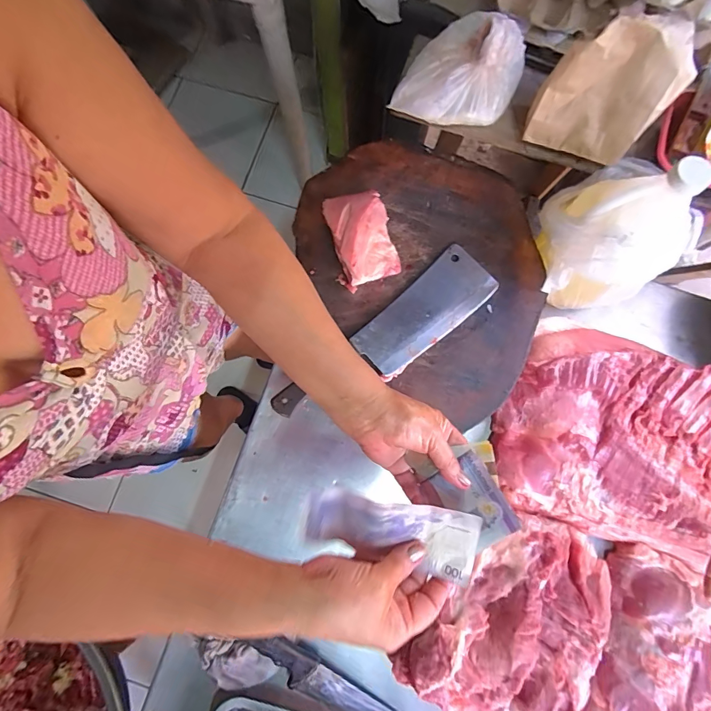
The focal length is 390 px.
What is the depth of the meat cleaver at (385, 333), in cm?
55.7
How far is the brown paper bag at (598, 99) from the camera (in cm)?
48.3
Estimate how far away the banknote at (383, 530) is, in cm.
34.9
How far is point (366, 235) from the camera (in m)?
0.53
